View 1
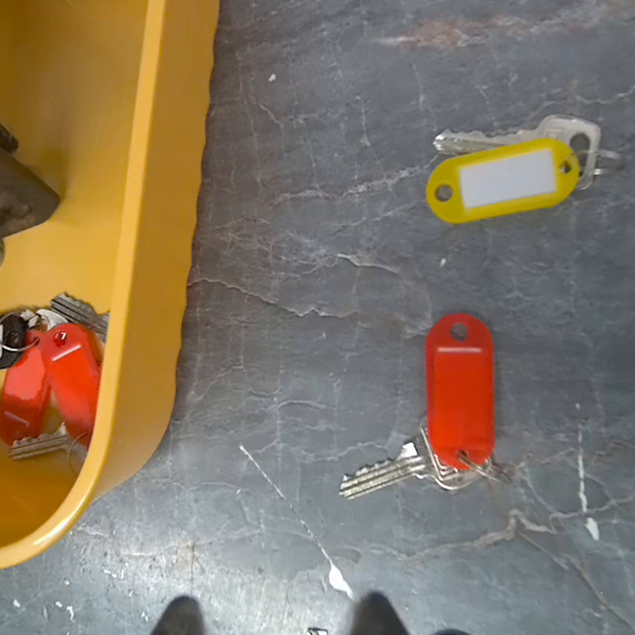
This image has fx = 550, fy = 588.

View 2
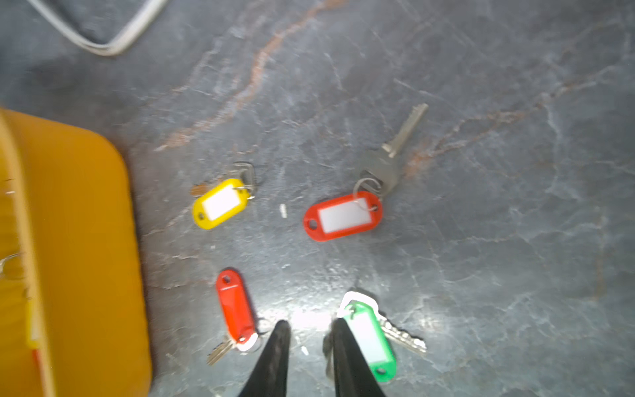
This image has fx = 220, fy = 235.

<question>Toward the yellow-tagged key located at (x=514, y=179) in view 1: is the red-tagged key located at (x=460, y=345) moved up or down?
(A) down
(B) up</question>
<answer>B</answer>
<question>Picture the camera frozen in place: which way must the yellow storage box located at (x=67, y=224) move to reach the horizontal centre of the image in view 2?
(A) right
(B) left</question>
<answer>A</answer>
